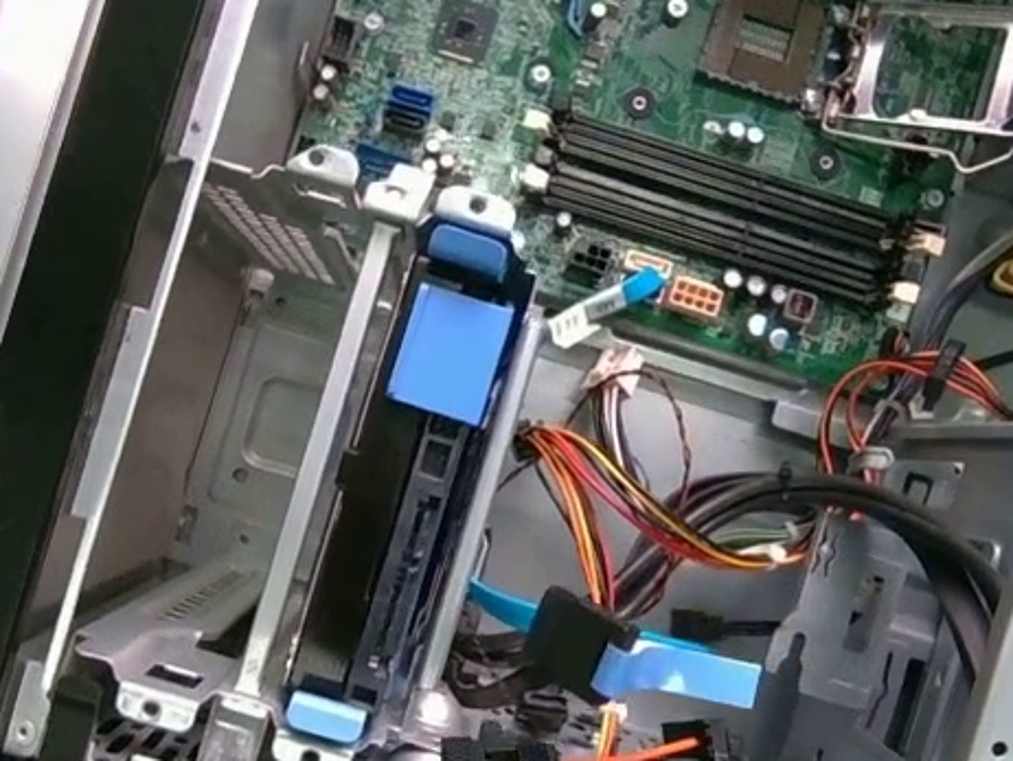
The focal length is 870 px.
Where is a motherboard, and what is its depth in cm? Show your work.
Position in the image: (617, 66)
Edge pixels: (338, 5), (957, 151)
Size in the image = sqrt((957 - 338)**2 + (151 - 5)**2) = 636 px
Physical size ~ 24.3 cm
Depth = focal length * physical size / size in the image = 870 * 24.3 / 636 = 33.2 cm
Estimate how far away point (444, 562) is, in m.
0.200
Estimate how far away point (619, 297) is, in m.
0.285
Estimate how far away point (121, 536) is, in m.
0.264
